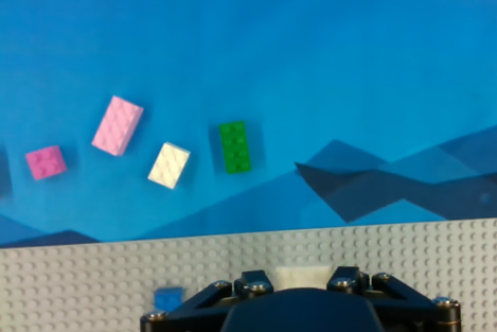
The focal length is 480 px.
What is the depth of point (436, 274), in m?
0.325
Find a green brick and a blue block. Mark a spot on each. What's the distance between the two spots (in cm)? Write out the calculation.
Green brick: at (233, 134), depth ≈ 29.6 cm
Blue block: at (167, 295), depth ≈ 29.8 cm
Gap across the image ≈ 10.8 cm
Depth gap = 29.8 − 29.6 = 0.2 cm
Total distance = √(gap across the image² + depth gap²) = √(10.8² + 0.2²) = 10.8 cm
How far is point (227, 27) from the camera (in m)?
0.299
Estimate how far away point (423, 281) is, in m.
0.325
